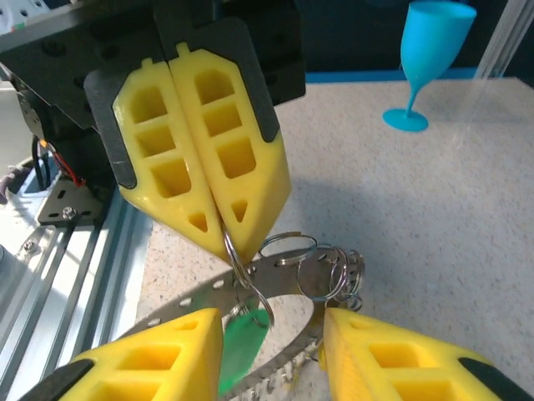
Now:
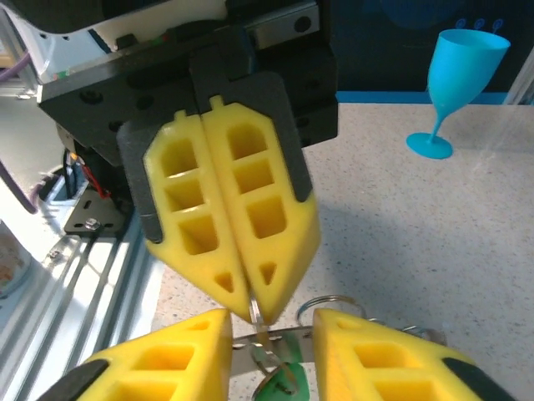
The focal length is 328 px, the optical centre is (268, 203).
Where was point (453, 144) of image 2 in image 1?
[428, 118]
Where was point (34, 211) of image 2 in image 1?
[5, 203]
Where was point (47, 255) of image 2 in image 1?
[22, 246]
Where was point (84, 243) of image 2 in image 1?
[61, 233]
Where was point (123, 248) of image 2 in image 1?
[103, 235]
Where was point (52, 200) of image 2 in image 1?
[23, 192]
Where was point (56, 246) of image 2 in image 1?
[30, 237]
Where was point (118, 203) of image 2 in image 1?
[95, 191]
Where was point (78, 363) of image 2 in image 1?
[61, 352]
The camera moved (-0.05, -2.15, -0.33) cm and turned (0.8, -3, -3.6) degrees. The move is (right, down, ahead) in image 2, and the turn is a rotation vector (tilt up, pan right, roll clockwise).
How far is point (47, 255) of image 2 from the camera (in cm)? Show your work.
Same point in image 1: (22, 246)
Lens distortion: small
Without the rotation = (22, 246) rotated by (-0.8, 3, 3.6) degrees = (45, 235)
Shift in y = 235 − 255 = -20 px
Pixels from centre = 235 − 203 = 32 px
Depth = (focal length × move down − pixels from centre × move ahead) ÷ shift = (328 × (-2.15) − 32 × (-0.33)) ÷ (-20) = (-705.2 − (-10.56)) ÷ (-20) = -694.64 ÷ (-20) = 34.7 cm
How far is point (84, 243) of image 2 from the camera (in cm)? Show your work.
Same point in image 1: (61, 233)
Lens distortion: small
Without the rotation = (61, 233) rotated by (-0.8, 3, 3.6) degrees = (83, 224)
Shift in y = 224 − 243 = -19 px
Pixels from centre = 224 − 203 = 21 px
Depth = (focal length × move down − pixels from centre × move ahead) ÷ shift = (328 × (-2.15) − 21 × (-0.33)) ÷ (-19) = (-705.2 − (-6.93)) ÷ (-19) = -698.27 ÷ (-19) = 36.8 cm
